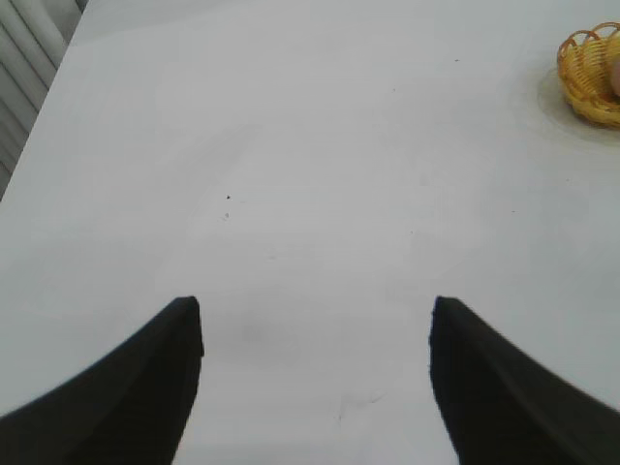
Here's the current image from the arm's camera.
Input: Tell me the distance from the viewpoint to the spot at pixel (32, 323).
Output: 14.8 inches
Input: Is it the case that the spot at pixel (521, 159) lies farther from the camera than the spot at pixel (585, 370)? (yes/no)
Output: Yes
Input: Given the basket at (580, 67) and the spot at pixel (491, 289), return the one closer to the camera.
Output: The spot at pixel (491, 289)
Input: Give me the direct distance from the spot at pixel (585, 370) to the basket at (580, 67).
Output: 11.3 inches
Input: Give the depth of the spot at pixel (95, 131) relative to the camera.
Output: 19.4 inches
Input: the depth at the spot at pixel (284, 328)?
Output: 14.3 inches
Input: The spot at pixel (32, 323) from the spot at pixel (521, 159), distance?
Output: 16.7 inches
